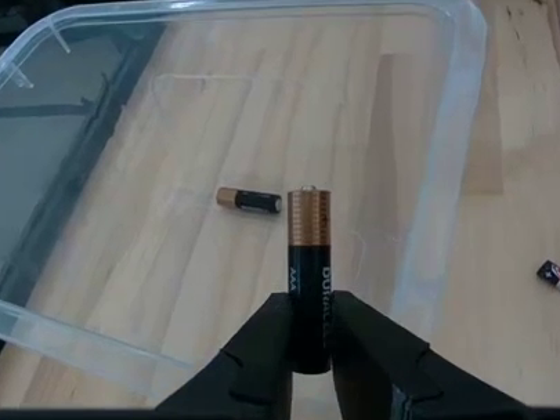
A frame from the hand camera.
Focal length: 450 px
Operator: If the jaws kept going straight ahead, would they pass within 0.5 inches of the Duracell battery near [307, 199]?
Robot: No
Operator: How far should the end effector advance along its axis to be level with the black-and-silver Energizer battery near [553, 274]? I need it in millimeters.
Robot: 135
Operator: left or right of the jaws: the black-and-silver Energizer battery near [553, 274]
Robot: right
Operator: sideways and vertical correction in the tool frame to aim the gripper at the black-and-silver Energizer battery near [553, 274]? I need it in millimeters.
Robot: 155 to the right; 51 down
